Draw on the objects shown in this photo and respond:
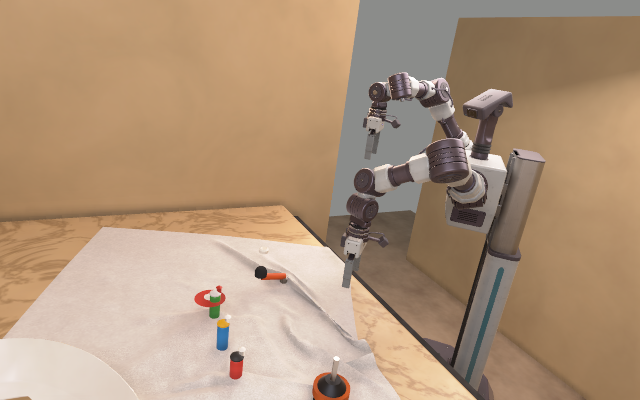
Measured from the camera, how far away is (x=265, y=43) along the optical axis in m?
1.592

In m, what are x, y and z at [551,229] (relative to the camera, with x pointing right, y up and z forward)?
(1.278, -0.163, 2.269)

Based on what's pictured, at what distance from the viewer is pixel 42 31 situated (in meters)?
1.277

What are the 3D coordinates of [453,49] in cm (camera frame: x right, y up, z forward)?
(92.0, 103.8, 283.4)

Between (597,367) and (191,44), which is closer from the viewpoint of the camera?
(191,44)

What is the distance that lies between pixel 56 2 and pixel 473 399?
5.250 feet

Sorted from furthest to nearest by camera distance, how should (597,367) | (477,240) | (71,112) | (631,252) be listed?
(477,240) > (597,367) > (631,252) > (71,112)

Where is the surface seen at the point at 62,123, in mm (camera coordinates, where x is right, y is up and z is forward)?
(-870, 259, 1389)

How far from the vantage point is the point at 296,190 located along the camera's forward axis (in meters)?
1.893

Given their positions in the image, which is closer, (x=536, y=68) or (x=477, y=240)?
(x=536, y=68)

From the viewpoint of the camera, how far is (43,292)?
1074 millimetres

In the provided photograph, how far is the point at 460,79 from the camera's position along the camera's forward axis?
2.792 metres

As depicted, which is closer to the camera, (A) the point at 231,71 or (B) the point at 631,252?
(A) the point at 231,71

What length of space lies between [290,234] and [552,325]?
1673mm

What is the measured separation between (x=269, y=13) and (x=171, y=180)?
746 mm

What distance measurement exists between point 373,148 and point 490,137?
0.426 metres

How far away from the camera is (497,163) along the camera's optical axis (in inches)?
57.71

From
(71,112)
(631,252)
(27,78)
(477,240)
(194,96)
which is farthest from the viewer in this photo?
(477,240)

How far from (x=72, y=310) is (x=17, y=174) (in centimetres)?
65.0

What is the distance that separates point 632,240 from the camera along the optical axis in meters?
1.919

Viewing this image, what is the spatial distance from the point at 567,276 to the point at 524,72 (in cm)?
116.5

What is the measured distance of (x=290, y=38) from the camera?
162.8cm

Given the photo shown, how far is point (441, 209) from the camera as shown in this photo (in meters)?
3.012
